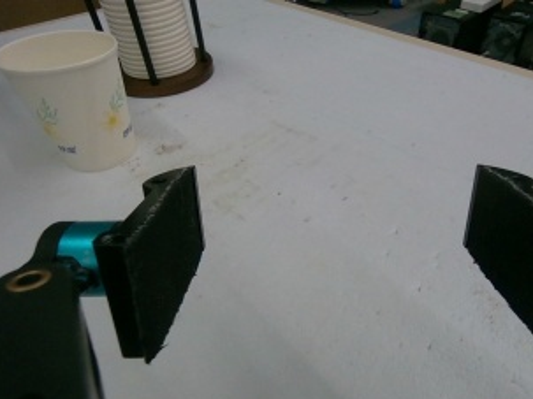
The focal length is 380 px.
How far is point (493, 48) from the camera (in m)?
1.516
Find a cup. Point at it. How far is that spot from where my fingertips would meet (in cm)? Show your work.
Where the fingertips would meet: at (334, 232), depth ≈ 11.2 cm
Cup: at (39, 58), depth ≈ 26.7 cm
Forward = object depth - fingertip depth = 26.7 - 11.2 = 15.5 cm
Right of the fingertips ≈ -19.5 cm
Down from the fingertips ≈ -11.3 cm
Total distance = sqrt(forward^2 + right^2 + down^2) = sqrt(15.5^2 + (-19.5)^2 + (-11.3)^2) = 27.4 cm
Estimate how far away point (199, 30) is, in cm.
38.1
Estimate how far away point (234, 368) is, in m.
0.175
